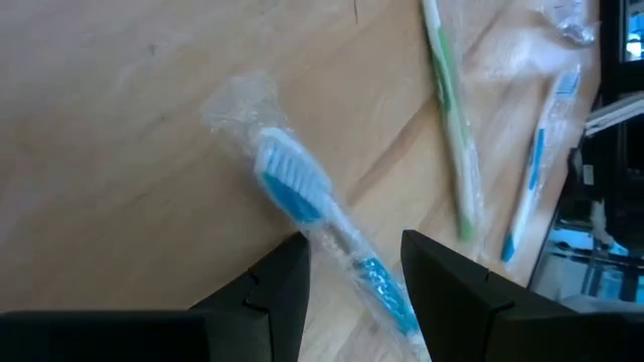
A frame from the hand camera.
To face the wrapped blue toothbrush at x=322, y=217 head-on, the hand should translate 11 mm left and 9 mm up.
